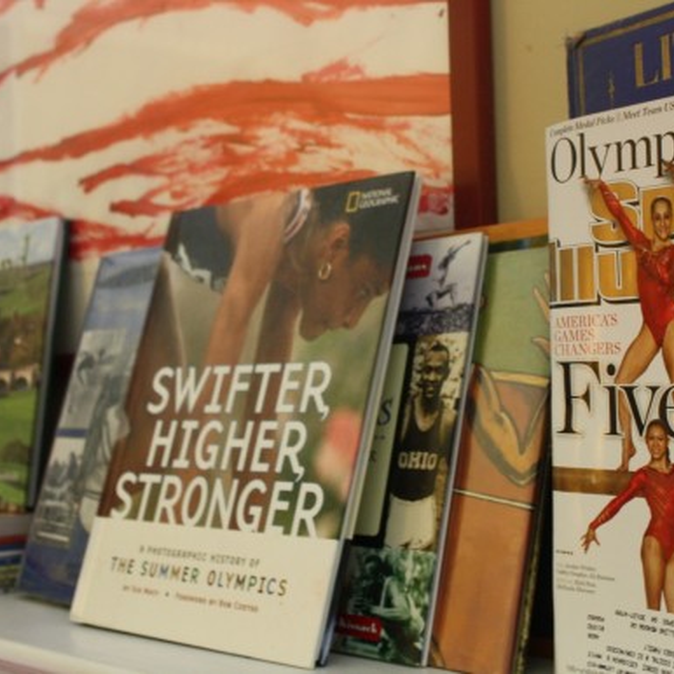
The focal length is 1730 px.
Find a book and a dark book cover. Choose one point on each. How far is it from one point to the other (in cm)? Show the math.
Book: at (250, 421), depth ≈ 102.2 cm
Dark book cover: at (89, 423), depth ≈ 117.4 cm
Offset in the image plane ≈ 12.1 cm
Depth offset = 117.4 - 102.2 = 15.2 cm
Total distance = √(offset in the image plane² + depth offset²) = √(12.1² + 15.2²) = 19.4 cm
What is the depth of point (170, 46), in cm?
125.6
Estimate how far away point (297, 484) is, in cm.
98.7
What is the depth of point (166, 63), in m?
1.257
